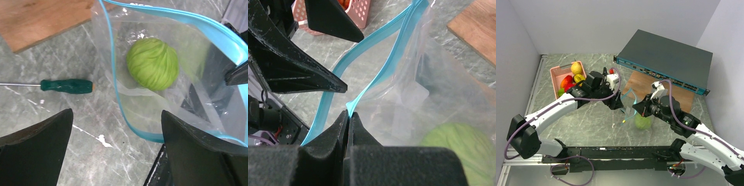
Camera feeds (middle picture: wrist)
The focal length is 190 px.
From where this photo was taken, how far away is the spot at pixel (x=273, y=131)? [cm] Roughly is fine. 50cm
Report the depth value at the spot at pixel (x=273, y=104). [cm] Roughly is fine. 55cm
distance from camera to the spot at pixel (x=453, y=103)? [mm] 328mm
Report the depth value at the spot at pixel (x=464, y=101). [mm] 321mm
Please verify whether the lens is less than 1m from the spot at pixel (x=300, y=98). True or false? true
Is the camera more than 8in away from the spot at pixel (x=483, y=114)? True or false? true
